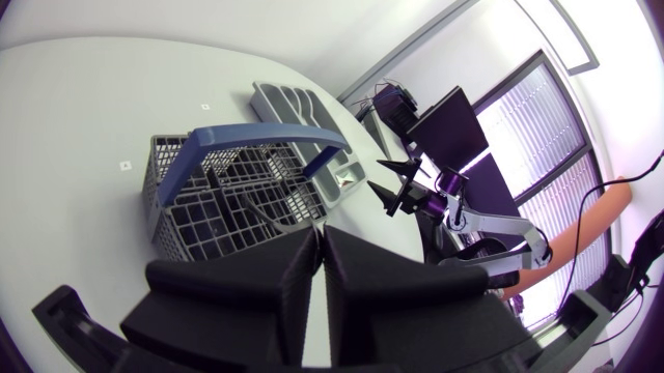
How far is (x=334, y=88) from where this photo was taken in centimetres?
145.6

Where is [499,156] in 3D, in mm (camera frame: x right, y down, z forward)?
(1928, -131, 2031)

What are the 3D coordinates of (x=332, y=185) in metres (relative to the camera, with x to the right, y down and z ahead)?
(0.025, 0.042, 0.579)

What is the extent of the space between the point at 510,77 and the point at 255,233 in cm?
261.4

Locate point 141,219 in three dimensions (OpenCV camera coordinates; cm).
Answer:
(-24.4, 6.8, 24.4)

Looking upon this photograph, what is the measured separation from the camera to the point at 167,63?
0.423 metres

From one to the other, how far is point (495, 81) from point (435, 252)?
183.8cm

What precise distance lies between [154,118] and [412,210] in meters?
0.556

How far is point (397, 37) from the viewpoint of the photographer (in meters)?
1.257

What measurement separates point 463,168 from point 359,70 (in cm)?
111.8

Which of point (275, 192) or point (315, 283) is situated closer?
point (275, 192)

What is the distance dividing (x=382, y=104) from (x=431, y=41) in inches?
39.58

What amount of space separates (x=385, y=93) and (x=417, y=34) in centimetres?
66.0

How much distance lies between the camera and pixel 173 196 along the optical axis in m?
0.171

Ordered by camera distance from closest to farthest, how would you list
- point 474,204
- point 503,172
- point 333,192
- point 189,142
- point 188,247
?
point 189,142 → point 188,247 → point 333,192 → point 474,204 → point 503,172

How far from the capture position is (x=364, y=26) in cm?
98.1

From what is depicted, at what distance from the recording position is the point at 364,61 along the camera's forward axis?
4.366 ft

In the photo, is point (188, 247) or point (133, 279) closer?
point (188, 247)

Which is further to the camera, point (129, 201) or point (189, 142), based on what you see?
point (129, 201)

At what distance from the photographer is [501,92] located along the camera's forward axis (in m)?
1.772

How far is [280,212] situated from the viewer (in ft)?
0.932

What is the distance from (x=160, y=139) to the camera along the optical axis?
8.09 inches

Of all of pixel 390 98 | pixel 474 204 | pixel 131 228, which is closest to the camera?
pixel 131 228
